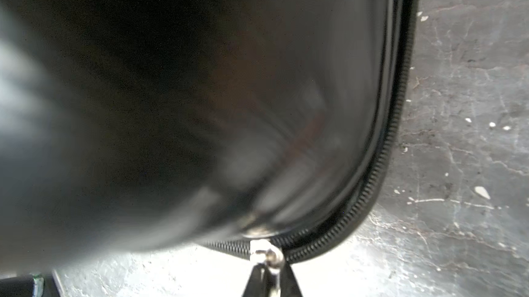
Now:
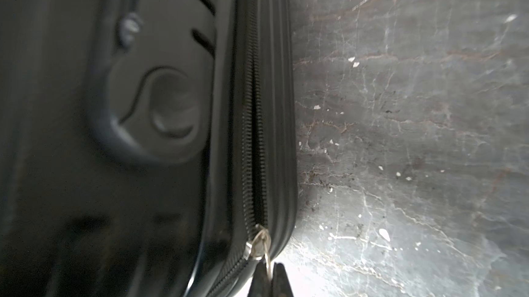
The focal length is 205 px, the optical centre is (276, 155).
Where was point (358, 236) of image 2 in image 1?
[447, 197]
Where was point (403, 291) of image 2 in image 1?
[516, 255]
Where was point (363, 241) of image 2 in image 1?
[455, 202]
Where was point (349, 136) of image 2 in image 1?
[424, 90]
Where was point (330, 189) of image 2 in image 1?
[404, 148]
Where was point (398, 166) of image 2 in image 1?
[491, 116]
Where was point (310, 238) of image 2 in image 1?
[383, 205]
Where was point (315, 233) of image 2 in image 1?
[390, 198]
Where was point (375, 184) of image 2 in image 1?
[463, 138]
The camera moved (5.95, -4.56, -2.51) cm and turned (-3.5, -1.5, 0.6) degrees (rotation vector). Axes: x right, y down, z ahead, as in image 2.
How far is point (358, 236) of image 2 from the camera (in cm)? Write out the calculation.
Match in image 1: (447, 197)
Lens distortion: small
With the camera's turn undone = (447, 197) rotated by (3.5, 1.5, -0.6) degrees = (455, 183)
Disparity in x = 455 - 358 = 97 px
Pixels from centre = 455 - 276 = 179 px
Depth = (focal length · move right - pixels from centre · move ahead) / disparity = (205 · 5.95 - 179 · (-2.51)) / 97 = (1219.75 - (-449.29)) / 97 = 1669.04 / 97 = 17.2 cm
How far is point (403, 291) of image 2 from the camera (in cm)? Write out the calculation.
Match in image 1: (516, 255)
Lens distortion: small, but non-square pixels can throw off triangulation
Depth ≈ 15.2 cm
